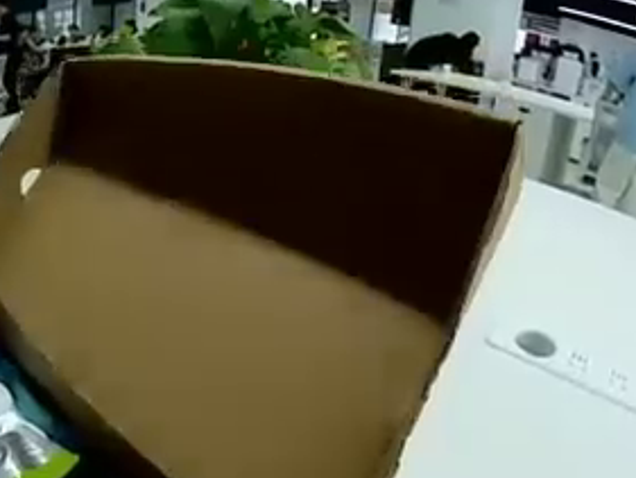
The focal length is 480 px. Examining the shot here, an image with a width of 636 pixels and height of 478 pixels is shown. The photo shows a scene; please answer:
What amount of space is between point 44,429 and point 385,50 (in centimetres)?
585.1

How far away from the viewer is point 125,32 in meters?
0.56

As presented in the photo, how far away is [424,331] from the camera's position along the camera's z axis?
0.17m

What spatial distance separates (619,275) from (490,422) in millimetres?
373

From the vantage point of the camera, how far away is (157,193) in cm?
24.9

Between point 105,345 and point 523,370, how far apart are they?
319mm

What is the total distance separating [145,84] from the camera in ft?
0.81

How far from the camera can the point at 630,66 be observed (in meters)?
2.03

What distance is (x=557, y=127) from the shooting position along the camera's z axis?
278.9cm

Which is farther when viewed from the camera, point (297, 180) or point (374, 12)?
point (374, 12)

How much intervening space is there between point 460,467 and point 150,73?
300mm

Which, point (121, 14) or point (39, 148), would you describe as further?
point (121, 14)

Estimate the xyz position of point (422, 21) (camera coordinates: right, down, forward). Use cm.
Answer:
(119.0, -264.5, 522.9)

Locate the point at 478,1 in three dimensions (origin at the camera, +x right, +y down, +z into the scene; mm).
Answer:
(1762, -2787, 4782)

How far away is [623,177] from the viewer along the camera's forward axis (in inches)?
88.40

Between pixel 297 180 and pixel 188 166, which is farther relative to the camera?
pixel 188 166

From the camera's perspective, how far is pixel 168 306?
0.21m
